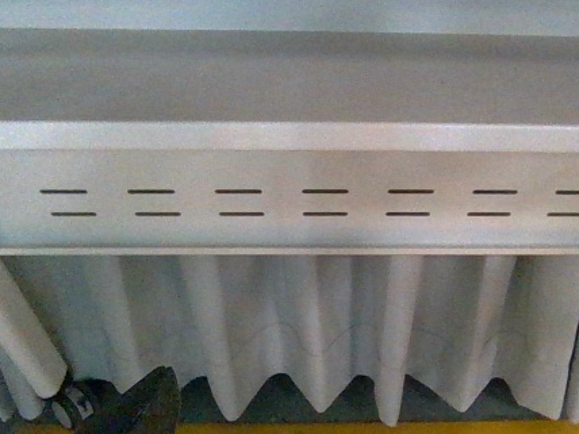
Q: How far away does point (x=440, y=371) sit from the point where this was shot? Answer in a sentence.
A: Point (x=440, y=371) appears at a camera distance of 74.8 cm.
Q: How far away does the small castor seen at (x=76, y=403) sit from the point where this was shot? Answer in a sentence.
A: The small castor seen at (x=76, y=403) appears at a camera distance of 72.1 cm.
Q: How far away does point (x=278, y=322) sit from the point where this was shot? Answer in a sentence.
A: Point (x=278, y=322) appears at a camera distance of 76.7 cm.
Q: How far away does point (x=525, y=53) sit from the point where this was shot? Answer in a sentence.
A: Point (x=525, y=53) appears at a camera distance of 51.3 cm.
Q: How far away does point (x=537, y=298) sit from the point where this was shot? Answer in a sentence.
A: Point (x=537, y=298) appears at a camera distance of 69.0 cm.
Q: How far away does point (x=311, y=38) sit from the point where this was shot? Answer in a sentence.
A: Point (x=311, y=38) appears at a camera distance of 55.8 cm.
